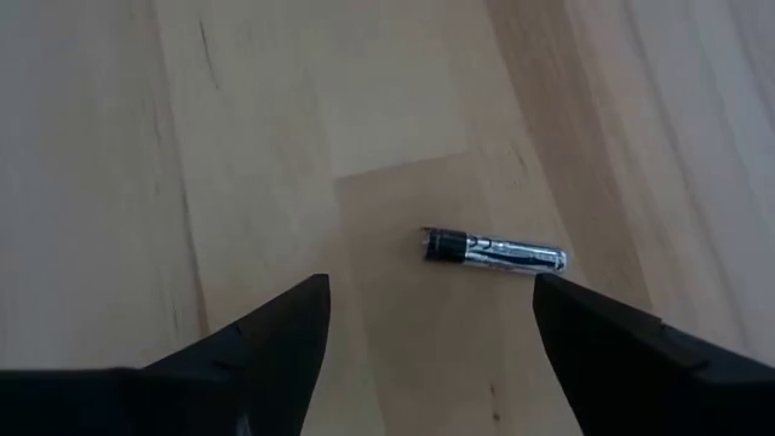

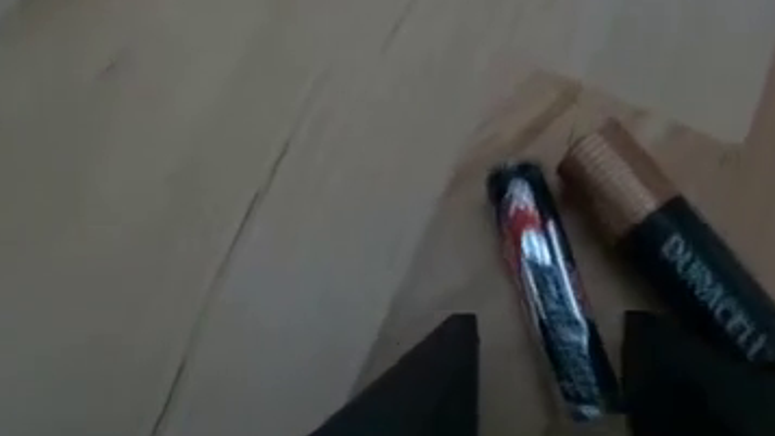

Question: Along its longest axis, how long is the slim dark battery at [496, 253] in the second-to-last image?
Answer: approx. 0.046 m

